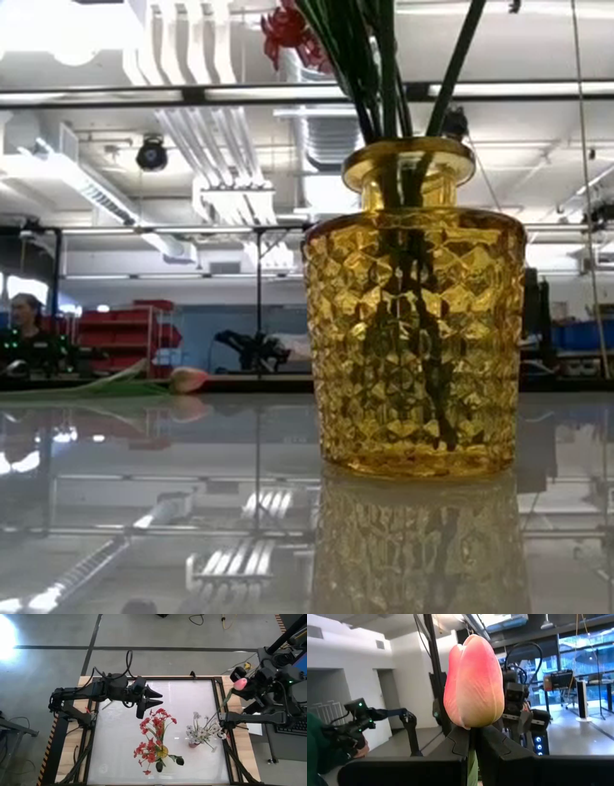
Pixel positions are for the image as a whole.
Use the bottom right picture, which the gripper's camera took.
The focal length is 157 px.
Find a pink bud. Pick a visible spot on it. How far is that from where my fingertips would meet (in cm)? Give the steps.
Where the fingertips would meet: at (475, 725), depth ≈ 10.9 cm
Pink bud: at (474, 681), depth ≈ 7.9 cm
Ahead = object depth − fingertip depth = 7.9 − 10.9 = -3.0 cm
Right of the fingertips ≈ -0.4 cm
Down from the fingertips ≈ -2.8 cm
Total distance = √(ahead² + right² + down²) = √((-3.0)² + (-0.4)² + (-2.8)²) = 4.1 cm
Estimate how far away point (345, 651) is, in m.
3.403
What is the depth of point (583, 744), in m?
2.392
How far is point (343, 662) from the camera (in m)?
3.341
